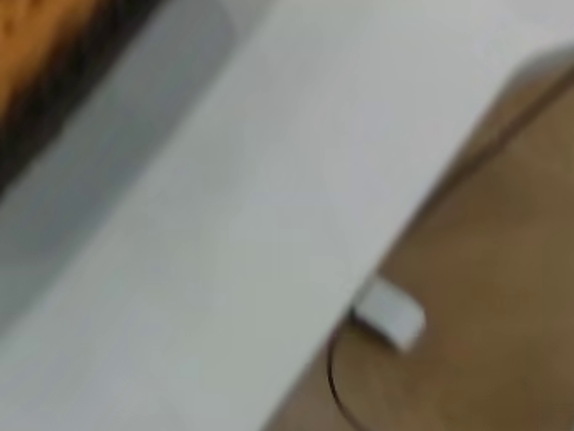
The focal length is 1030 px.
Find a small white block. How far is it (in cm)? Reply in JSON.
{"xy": [389, 315], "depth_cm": 142.2}
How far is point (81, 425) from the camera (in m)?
0.396
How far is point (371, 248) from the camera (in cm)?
43.4
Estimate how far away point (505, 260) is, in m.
1.527
